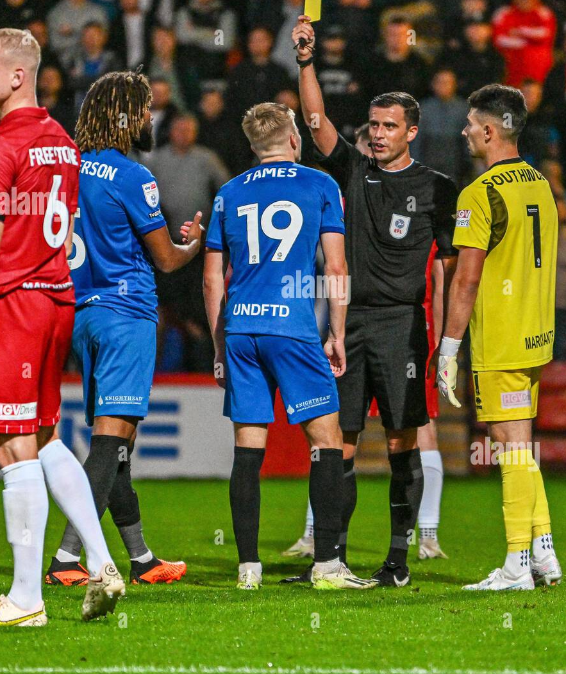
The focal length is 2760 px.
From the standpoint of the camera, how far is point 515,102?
41.7 feet

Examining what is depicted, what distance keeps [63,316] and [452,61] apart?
19.0 metres

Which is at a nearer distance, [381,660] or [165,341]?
[381,660]

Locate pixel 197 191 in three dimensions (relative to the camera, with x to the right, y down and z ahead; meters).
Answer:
(-0.83, -1.41, 26.61)

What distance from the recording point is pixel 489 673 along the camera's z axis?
349 inches

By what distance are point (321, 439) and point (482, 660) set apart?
316 centimetres

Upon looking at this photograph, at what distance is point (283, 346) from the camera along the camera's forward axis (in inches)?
480

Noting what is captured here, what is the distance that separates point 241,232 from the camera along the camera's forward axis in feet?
40.7

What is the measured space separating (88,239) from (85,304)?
293 millimetres

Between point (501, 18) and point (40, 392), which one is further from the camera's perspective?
point (501, 18)

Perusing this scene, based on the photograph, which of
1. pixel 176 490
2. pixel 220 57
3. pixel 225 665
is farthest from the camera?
pixel 220 57

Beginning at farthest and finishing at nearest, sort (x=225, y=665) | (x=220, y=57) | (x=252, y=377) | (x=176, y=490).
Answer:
(x=220, y=57), (x=176, y=490), (x=252, y=377), (x=225, y=665)

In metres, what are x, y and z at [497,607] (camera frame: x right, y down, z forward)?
(0.89, 1.12, 11.45)

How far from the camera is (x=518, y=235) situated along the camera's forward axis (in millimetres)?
12618

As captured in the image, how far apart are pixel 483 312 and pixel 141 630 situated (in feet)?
10.5

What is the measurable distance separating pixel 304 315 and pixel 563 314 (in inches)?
227

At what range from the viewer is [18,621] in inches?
398

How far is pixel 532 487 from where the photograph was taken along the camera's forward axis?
12.6 m

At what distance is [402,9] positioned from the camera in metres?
29.9

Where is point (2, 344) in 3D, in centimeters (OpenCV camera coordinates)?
(-101, 3, 992)

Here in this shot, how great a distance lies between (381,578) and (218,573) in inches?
50.2

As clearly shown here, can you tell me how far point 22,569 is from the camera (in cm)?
1003
